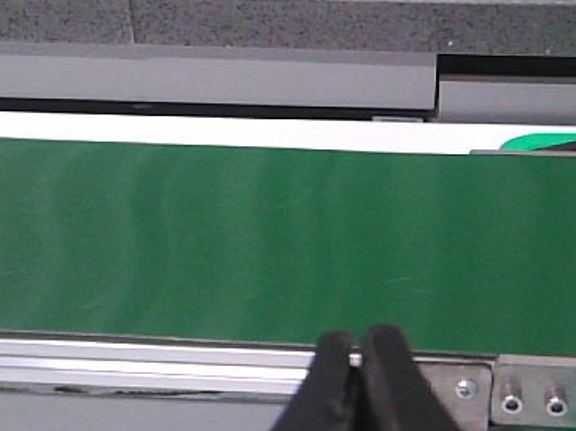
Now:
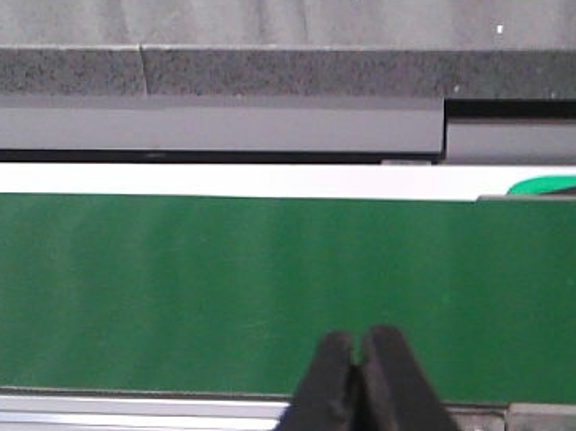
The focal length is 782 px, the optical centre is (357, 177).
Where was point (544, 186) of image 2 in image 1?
[537, 143]
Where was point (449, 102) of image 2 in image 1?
[442, 57]
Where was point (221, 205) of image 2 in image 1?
[209, 156]
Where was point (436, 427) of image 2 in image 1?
on the gripper
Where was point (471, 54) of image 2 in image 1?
[466, 8]
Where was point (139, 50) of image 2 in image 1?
out of view
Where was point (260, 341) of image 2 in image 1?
[247, 290]
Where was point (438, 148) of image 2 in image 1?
[429, 105]
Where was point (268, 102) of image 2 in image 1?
[258, 54]
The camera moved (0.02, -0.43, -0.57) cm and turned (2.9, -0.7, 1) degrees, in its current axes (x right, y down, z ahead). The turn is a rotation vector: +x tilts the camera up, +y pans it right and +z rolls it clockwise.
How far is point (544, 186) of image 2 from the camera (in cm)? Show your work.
In image 1: (537, 143)
Lens distortion: small
With the camera's turn undone = (537, 143) rotated by (-2.9, 0.7, -1) degrees = (547, 179)
Parallax in y = 179 - 186 = -7 px, too small to triangulate
Depth by eye ≈ 50.3 cm
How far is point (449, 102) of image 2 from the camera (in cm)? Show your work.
In image 1: (442, 57)
Lens distortion: small
With the camera's turn undone = (442, 57) rotated by (-2.9, 0.7, -1) degrees = (449, 96)
Parallax in y = 96 - 102 = -6 px, too small to triangulate
Depth by eye ≈ 59.6 cm
